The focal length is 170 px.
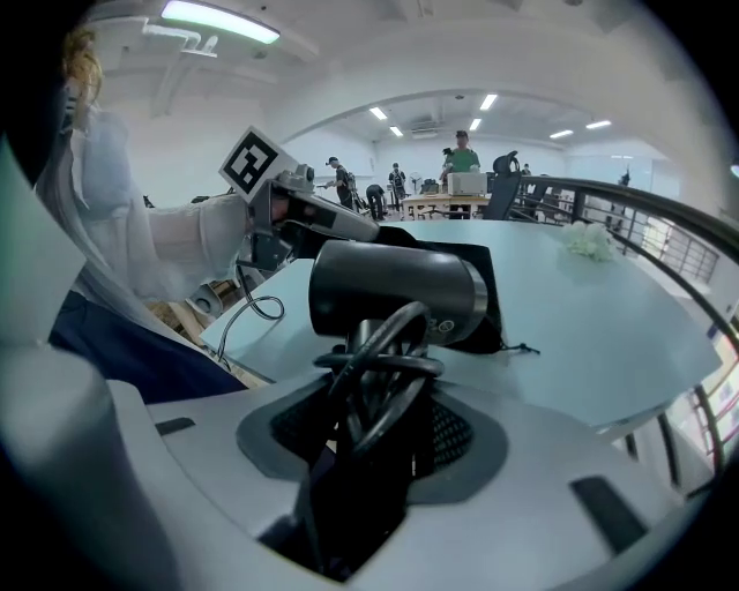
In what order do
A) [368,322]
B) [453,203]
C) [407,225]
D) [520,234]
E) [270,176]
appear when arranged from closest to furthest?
1. [368,322]
2. [270,176]
3. [520,234]
4. [407,225]
5. [453,203]

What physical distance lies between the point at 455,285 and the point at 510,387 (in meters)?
0.133

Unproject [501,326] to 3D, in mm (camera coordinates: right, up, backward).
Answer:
(173, -46, -198)

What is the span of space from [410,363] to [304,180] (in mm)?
217

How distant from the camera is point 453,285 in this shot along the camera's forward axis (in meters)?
0.106

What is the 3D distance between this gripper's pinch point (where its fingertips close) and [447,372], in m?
0.110

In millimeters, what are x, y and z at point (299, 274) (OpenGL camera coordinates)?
(-192, 47, -447)

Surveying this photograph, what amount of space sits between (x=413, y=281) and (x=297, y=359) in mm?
190

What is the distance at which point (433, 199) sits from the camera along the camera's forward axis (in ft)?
5.834

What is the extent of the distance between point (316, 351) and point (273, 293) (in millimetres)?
237

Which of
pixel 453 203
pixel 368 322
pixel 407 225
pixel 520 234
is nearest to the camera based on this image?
pixel 368 322

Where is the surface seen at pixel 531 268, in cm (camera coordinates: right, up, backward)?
(34.6, 5.0, -29.7)

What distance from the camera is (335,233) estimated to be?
18.4cm

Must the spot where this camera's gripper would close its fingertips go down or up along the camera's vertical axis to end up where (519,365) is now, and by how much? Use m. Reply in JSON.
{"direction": "down", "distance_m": 0.028}

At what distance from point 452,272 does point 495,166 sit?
1.621 metres

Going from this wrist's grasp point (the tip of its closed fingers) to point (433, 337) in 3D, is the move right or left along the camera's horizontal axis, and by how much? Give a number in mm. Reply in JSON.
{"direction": "right", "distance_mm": 48}

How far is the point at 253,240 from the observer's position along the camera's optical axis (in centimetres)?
18.5

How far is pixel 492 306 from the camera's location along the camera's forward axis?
0.735 feet

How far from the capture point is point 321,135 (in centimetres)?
338.4

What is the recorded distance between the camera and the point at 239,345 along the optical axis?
0.247m

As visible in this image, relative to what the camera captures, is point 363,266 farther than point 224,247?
No

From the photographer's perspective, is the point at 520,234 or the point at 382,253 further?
the point at 520,234

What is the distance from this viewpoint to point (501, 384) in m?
0.139

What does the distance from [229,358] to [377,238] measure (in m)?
0.292

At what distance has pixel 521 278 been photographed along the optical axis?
10.82 inches

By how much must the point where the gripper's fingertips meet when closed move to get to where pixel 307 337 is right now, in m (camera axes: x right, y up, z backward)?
(-0.087, -0.015, -0.137)

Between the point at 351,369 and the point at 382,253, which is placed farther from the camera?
the point at 382,253
